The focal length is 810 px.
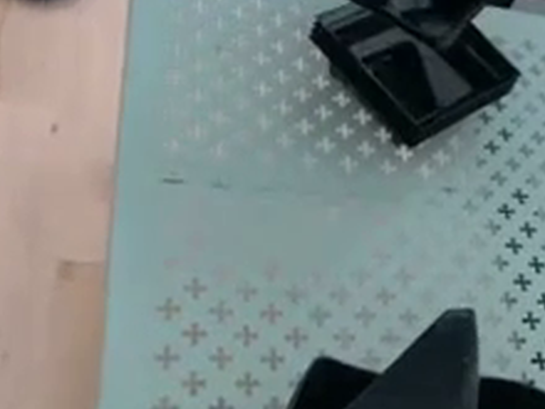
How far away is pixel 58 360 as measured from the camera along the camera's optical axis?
0.405 metres

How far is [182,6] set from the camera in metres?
0.334

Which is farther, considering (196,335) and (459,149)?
(459,149)

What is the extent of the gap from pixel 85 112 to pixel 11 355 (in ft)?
0.488

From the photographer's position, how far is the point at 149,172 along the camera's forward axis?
288mm

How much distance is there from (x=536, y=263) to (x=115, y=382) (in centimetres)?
15.8

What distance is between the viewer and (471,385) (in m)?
0.085

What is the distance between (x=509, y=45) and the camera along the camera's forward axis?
0.366 m

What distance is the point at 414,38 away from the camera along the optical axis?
0.317 m

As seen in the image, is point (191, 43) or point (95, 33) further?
point (95, 33)

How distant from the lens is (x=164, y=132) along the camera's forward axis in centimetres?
29.9

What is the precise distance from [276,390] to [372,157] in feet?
0.338

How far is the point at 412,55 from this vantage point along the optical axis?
322mm

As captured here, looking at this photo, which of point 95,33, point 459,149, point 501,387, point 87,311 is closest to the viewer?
point 501,387

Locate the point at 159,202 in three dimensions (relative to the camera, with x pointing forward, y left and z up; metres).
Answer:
(0.283, 0.036, 0.001)

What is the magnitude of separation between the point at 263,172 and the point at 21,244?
0.605ft

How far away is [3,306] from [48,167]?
0.083 m

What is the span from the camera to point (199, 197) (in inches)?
11.27

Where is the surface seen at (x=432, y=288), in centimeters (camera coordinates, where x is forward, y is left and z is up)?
(28.5, -5.8, -3.0)

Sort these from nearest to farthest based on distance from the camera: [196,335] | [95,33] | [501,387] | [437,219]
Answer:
[501,387], [196,335], [437,219], [95,33]

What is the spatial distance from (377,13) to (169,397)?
15.2cm

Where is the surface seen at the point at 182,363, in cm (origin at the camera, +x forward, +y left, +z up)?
(25.3, 2.6, -4.8)

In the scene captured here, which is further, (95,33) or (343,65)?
(95,33)
